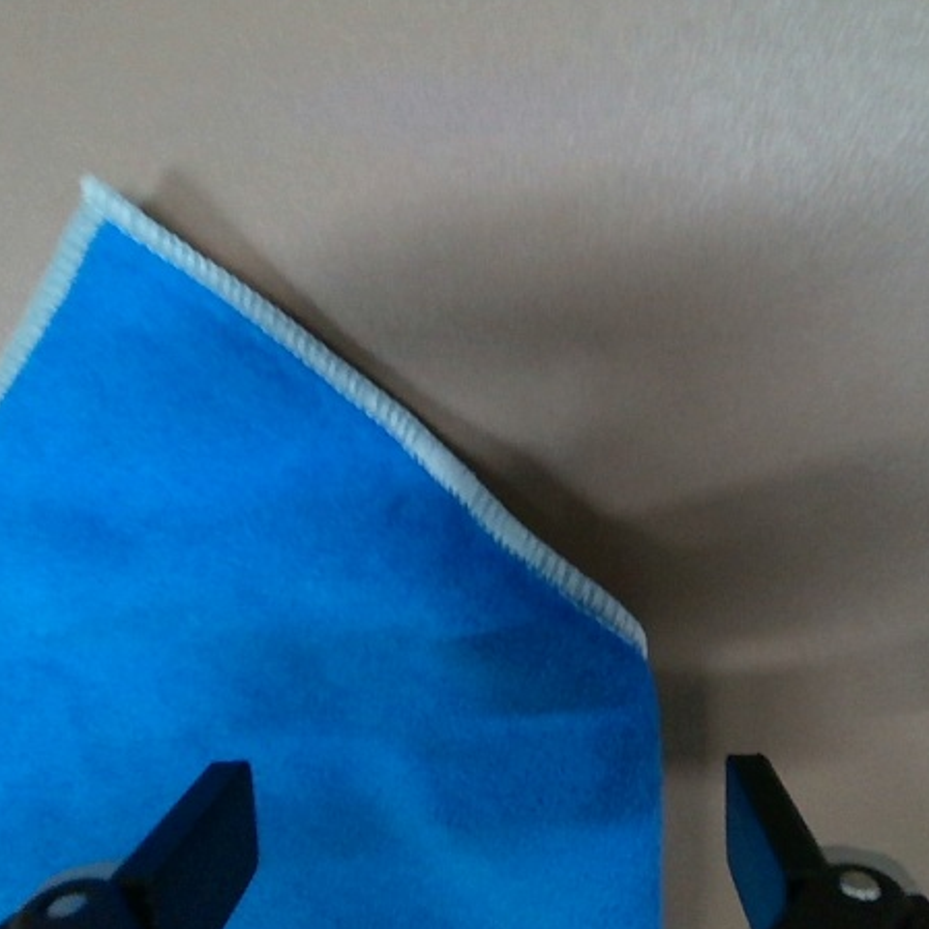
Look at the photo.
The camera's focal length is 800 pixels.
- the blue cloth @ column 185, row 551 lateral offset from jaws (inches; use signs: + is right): -3
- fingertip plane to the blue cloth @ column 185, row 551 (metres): 0.03
